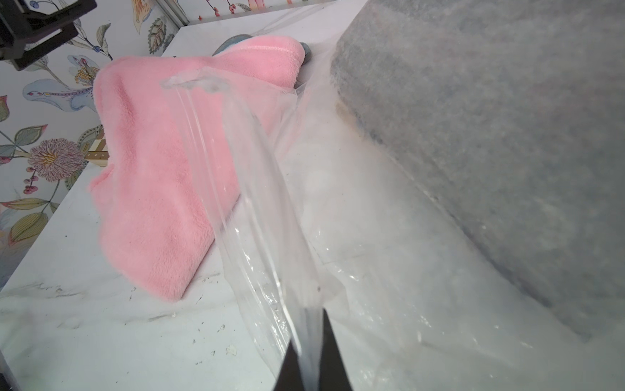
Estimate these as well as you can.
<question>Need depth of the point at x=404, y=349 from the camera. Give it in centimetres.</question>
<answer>Roughly 20.0 cm.</answer>
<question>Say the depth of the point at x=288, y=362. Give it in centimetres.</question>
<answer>It's 6.9 cm away.</answer>
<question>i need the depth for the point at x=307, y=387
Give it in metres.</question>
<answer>About 0.065 m from the camera.</answer>
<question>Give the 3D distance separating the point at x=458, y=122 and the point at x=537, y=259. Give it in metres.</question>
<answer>Roughly 0.079 m.</answer>
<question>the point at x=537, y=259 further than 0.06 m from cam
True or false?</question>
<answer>true</answer>
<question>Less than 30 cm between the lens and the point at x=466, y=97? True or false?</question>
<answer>true</answer>
